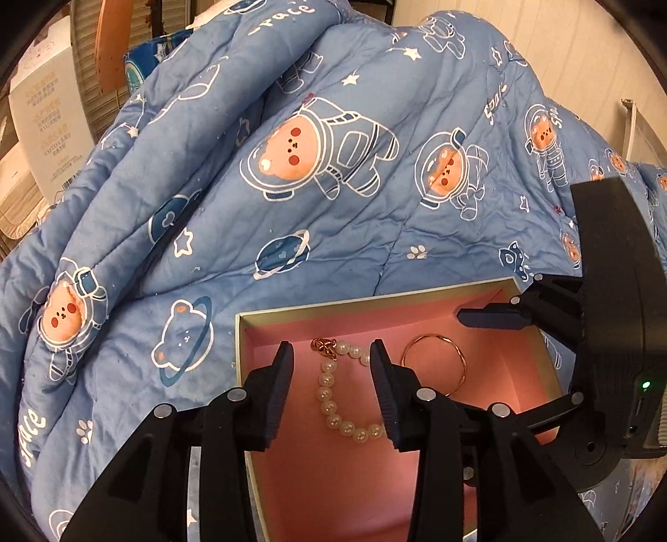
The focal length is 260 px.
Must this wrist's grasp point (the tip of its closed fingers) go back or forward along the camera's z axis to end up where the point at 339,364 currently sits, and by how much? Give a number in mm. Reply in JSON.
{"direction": "forward", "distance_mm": 35}

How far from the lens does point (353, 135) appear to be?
0.502 feet

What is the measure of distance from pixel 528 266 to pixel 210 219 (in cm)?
33.4

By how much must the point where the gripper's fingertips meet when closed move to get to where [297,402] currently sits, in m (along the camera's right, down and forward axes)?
(-0.022, 0.042, 0.018)

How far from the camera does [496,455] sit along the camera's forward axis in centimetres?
4.7

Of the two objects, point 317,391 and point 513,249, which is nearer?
point 317,391

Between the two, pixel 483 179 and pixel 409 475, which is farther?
pixel 483 179

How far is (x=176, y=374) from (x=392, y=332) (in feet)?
0.51

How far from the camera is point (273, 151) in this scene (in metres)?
0.15

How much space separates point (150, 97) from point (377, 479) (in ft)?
1.23

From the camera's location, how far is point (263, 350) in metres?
0.17

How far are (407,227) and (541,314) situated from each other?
0.470 ft

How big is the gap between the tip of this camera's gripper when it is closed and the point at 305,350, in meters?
0.04

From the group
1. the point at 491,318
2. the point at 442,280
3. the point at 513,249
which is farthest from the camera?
the point at 513,249

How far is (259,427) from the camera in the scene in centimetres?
6.7

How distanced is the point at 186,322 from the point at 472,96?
31.3 cm

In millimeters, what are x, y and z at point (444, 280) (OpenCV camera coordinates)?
(100, 0, 213)

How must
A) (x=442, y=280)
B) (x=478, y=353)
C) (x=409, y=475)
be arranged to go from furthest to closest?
(x=442, y=280)
(x=478, y=353)
(x=409, y=475)

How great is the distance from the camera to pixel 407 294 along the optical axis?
14.5 centimetres

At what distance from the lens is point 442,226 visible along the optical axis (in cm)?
23.1

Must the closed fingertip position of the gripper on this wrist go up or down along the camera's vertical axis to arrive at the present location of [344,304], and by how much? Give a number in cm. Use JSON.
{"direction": "up", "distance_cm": 2.2}

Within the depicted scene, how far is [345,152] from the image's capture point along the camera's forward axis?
16.0 centimetres

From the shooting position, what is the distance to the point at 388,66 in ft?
0.44

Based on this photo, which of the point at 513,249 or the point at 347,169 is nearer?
the point at 347,169

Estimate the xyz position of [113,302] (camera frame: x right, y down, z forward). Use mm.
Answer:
(-154, 15, 130)

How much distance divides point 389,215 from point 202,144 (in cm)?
16.2

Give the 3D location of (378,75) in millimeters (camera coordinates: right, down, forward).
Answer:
(33, -148, 138)
